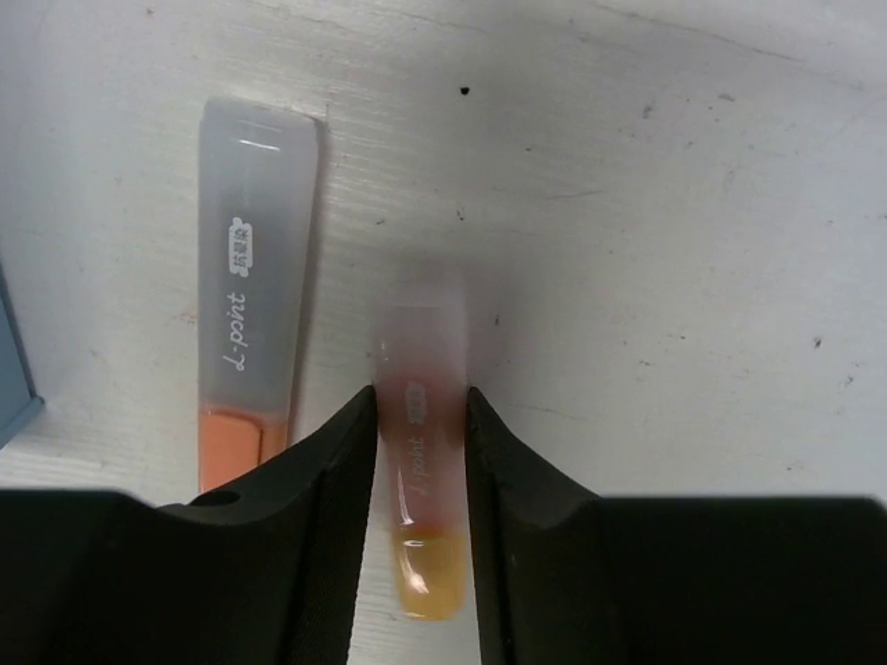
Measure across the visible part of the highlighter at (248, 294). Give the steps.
Physical size ≈ 2.3 cm
Opposite edges: (198, 294), (301, 296)
Apparent size = √((301 - 198)² + (296 - 294)²) = 103 px
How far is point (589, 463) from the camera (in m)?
0.159
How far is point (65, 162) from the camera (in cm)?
11.9
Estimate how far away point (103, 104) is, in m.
0.113
